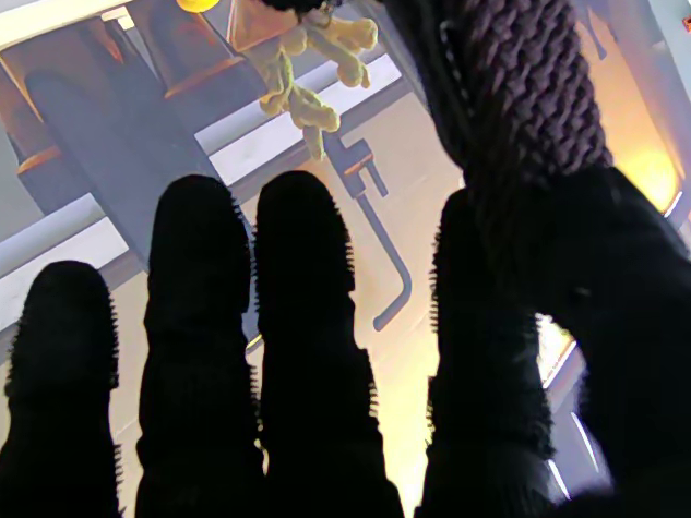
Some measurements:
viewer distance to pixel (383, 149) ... 548mm
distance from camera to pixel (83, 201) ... 378mm
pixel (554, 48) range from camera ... 92mm
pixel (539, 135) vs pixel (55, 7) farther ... pixel (55, 7)
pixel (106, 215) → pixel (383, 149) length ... 262mm
